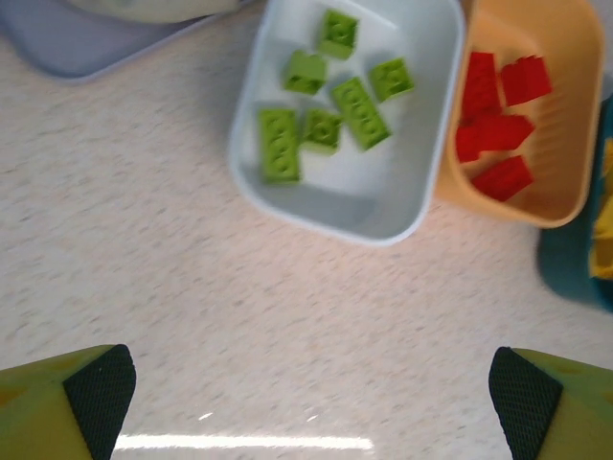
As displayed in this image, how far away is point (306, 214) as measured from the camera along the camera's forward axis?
328 millimetres

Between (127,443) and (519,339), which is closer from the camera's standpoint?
(127,443)

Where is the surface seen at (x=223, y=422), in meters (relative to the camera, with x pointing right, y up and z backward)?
(-0.066, -0.155, -0.297)

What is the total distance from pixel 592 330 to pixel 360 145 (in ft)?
1.181

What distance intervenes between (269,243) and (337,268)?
67mm

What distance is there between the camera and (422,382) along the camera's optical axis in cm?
35.7

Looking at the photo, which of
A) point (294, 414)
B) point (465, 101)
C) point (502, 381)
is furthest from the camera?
point (465, 101)

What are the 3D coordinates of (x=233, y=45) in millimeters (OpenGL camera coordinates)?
(-64, 160, -322)

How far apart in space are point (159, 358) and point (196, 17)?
0.885 feet

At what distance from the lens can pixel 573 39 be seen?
0.398 metres

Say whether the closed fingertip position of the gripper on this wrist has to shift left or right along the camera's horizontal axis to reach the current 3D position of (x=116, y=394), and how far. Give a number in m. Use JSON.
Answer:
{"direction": "left", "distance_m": 0.045}

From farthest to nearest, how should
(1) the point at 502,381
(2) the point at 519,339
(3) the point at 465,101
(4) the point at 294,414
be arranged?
1. (2) the point at 519,339
2. (3) the point at 465,101
3. (4) the point at 294,414
4. (1) the point at 502,381

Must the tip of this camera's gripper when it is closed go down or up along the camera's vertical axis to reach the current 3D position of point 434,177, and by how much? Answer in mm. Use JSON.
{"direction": "up", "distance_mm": 76}

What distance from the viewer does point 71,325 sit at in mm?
269

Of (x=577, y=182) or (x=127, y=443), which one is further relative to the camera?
(x=577, y=182)

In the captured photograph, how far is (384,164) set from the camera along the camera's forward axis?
0.353 meters

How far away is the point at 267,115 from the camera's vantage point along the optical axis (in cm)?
31.5

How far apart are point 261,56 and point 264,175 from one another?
0.091 meters

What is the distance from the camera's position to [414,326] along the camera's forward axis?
35.9 cm

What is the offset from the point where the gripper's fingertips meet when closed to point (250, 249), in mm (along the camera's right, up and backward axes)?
(-48, 17, -221)

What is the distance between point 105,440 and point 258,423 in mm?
251

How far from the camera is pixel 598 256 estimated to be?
423mm

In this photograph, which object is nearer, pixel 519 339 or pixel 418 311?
pixel 418 311

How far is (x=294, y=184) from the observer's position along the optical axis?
1.074 ft

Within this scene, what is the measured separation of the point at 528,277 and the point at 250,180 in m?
0.322

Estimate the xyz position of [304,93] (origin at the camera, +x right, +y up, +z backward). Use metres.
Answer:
(-0.002, 0.122, -0.334)

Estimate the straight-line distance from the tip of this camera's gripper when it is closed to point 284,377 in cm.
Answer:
24.1
